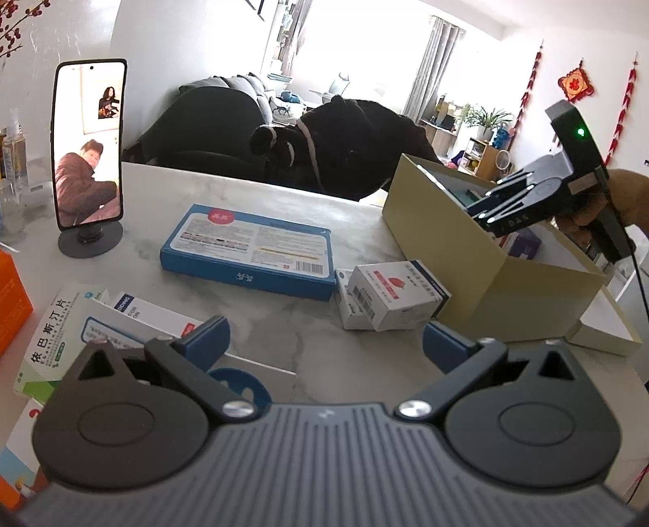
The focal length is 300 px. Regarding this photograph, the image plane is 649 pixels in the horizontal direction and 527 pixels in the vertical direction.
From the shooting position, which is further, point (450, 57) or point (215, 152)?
point (450, 57)

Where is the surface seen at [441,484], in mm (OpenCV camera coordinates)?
(20, 41, 38)

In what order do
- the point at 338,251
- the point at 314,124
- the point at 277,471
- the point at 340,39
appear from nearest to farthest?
the point at 277,471 < the point at 338,251 < the point at 314,124 < the point at 340,39

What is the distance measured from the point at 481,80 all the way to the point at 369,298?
4341 millimetres

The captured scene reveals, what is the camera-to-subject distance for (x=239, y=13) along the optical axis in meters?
1.53

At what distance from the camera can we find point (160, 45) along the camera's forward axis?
2.488 feet

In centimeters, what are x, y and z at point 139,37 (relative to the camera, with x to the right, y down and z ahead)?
(-57.4, -65.5, 60.5)

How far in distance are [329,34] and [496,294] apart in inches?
184.38

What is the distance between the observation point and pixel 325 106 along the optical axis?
980mm

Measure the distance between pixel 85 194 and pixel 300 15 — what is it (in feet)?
15.09

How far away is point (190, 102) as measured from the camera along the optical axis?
91.0 centimetres

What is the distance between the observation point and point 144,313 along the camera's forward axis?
0.608ft

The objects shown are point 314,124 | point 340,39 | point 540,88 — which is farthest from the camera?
point 340,39

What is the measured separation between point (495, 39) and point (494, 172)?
2.00 m

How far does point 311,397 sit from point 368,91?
4.69 metres

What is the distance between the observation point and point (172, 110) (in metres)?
0.90

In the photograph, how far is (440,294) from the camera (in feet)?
0.90

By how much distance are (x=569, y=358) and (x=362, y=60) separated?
4771mm

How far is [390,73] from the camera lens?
394.1 cm

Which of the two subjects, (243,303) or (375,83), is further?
(375,83)

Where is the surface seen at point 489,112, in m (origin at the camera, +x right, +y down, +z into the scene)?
(1.988, -1.716, 3.027)

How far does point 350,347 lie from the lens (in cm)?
25.7

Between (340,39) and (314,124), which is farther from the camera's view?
(340,39)
